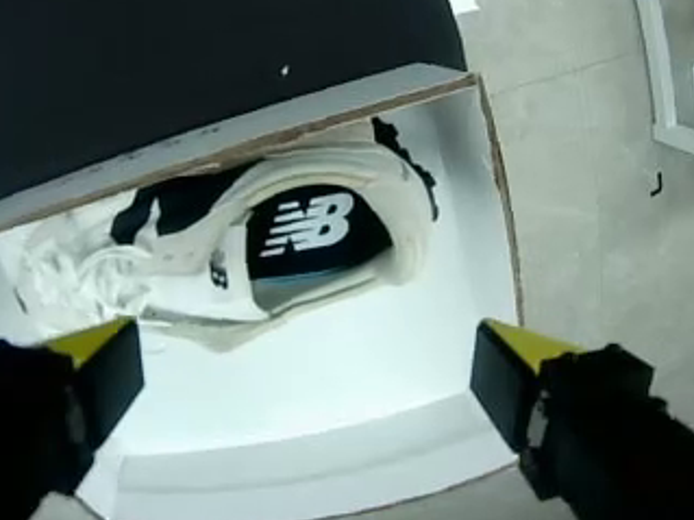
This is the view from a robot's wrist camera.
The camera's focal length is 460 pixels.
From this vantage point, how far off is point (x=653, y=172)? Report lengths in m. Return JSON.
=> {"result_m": 1.226}
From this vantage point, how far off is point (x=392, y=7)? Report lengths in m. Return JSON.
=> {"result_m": 0.262}
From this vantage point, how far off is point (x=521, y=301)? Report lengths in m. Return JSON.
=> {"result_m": 0.246}
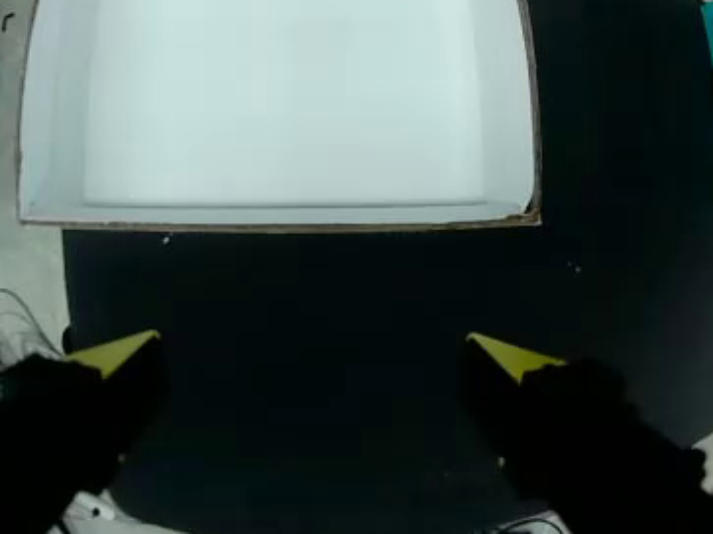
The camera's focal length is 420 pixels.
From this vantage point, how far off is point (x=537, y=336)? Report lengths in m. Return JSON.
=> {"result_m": 0.398}
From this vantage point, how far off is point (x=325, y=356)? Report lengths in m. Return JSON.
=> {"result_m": 0.377}
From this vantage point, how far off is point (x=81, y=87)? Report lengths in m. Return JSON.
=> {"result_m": 0.291}
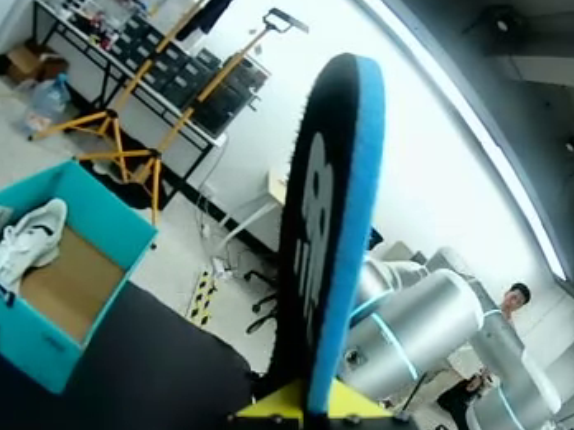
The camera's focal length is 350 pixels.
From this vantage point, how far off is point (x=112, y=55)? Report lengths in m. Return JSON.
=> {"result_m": 2.559}
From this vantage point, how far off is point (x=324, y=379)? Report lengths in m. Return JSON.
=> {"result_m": 0.085}
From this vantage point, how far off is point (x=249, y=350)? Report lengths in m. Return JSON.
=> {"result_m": 2.258}
